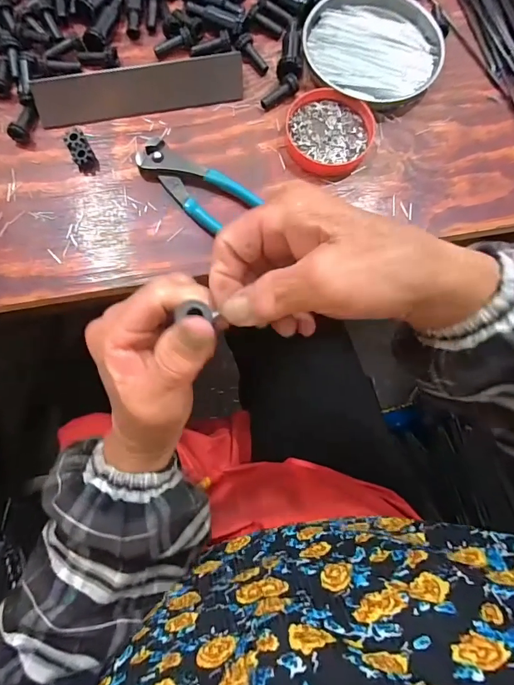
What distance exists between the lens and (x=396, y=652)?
197 millimetres

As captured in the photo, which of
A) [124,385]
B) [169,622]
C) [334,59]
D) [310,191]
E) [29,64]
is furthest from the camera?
[334,59]

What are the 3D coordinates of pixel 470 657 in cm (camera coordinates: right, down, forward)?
(9.3, 13.8, 19.0)

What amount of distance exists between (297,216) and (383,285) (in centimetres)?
5.0

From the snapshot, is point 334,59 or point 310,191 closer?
point 310,191

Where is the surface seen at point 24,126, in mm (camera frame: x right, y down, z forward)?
(-213, -197, 349)

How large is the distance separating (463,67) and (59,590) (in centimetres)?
56.5

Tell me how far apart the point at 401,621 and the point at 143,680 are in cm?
13.2

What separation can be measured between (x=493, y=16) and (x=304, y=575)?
1.806 feet

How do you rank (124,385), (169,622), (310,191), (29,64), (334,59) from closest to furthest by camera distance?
(310,191) < (124,385) < (169,622) < (29,64) < (334,59)

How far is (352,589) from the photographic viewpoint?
0.770ft

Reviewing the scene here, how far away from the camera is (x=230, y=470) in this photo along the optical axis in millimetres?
469

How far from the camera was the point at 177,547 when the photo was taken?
270 mm

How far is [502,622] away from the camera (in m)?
0.198

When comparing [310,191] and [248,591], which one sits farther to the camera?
[248,591]

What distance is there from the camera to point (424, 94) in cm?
39.6

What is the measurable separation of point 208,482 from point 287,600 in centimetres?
24.0

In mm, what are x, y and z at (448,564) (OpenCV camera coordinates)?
(101, 117, 227)

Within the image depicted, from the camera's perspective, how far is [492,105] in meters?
0.399

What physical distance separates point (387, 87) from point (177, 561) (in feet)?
1.500

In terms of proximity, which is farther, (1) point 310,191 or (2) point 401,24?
(2) point 401,24

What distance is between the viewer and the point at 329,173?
0.371 m

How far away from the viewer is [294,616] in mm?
215
